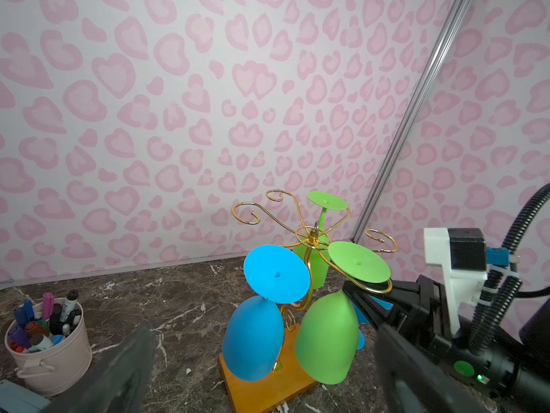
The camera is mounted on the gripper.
(1) Find which of the spot at (192,198) and the spot at (438,259) lies farther from the camera.
Solution: spot at (192,198)
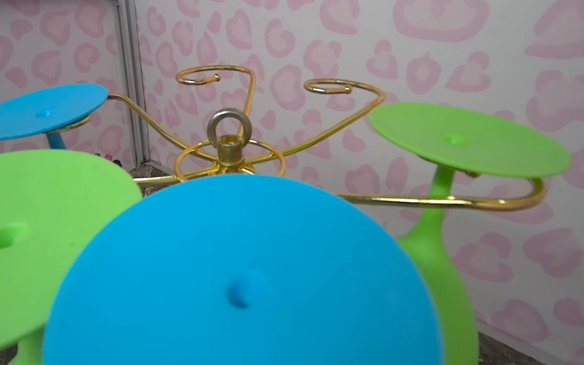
(2) Find which of the spot at (219,277) and the spot at (344,15) lies farther from the camera.
Solution: spot at (344,15)
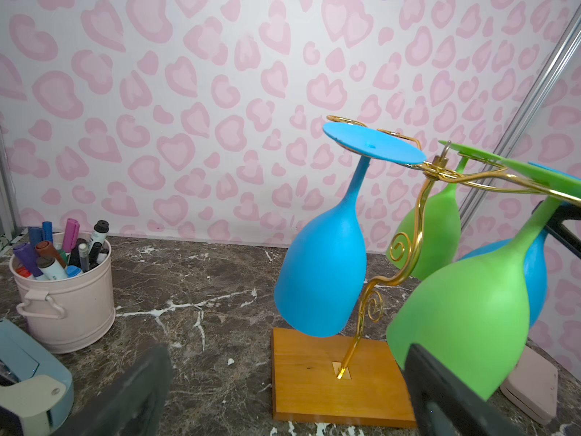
(3) Find which of the spot at (569,317) and the spot at (190,67) lies farther from the camera.
Solution: spot at (569,317)
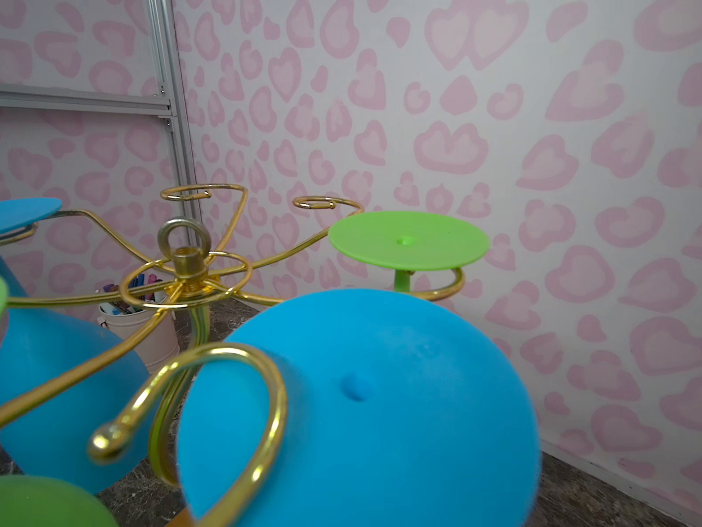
(4) Find which of the spot at (17,163) and the spot at (547,124) lies farther from the camera.
Solution: spot at (17,163)
